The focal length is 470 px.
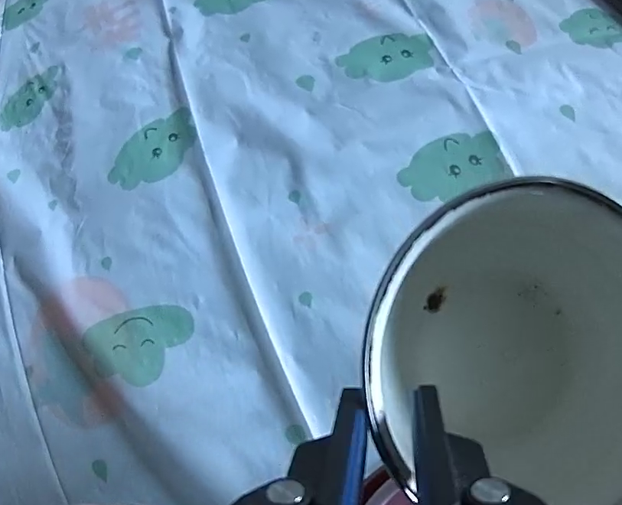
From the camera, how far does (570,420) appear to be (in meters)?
0.14

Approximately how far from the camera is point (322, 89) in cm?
29.0

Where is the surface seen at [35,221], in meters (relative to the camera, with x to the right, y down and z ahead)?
(-0.191, -0.024, 0.282)

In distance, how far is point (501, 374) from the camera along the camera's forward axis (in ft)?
0.50

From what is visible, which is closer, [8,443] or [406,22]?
[8,443]

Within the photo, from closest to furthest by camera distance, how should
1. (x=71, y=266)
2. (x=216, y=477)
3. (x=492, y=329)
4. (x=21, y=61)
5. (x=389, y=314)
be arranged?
(x=389, y=314) < (x=492, y=329) < (x=216, y=477) < (x=71, y=266) < (x=21, y=61)

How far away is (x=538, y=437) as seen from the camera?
14.1cm

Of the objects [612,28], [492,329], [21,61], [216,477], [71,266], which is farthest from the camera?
[21,61]

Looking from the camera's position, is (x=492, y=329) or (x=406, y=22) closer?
(x=492, y=329)

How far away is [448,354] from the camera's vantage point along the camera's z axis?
0.15 metres

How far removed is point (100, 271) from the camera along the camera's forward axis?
0.27 metres

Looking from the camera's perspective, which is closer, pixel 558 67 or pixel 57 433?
pixel 57 433

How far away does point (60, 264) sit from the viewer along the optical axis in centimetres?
27.1

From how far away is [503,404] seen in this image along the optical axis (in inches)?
5.88

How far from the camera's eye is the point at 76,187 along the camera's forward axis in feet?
0.94

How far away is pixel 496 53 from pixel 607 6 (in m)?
0.14

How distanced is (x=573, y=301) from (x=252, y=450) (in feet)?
0.58

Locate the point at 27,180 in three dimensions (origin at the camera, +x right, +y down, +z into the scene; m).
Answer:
(-0.209, -0.054, 0.293)

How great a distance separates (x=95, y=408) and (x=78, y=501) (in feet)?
0.20

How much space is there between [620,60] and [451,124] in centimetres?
16.5

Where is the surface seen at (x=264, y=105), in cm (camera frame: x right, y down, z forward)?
(-3.2, -9.4, 29.0)

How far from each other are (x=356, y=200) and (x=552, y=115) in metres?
0.15

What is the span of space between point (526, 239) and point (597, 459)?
8.0 centimetres
